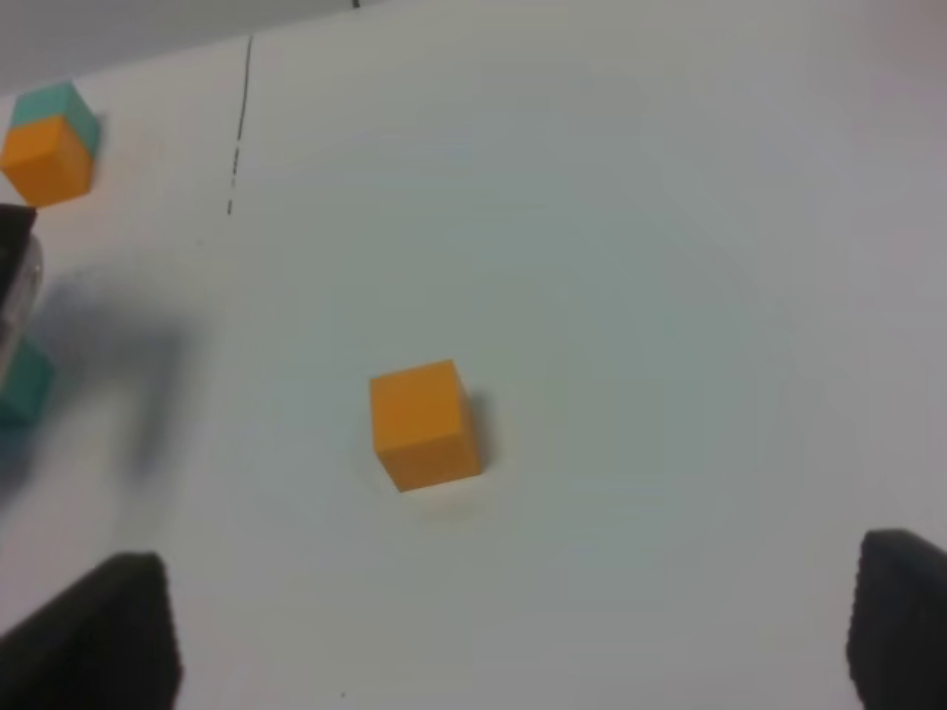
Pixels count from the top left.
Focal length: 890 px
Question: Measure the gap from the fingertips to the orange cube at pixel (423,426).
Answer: approximately 26 cm

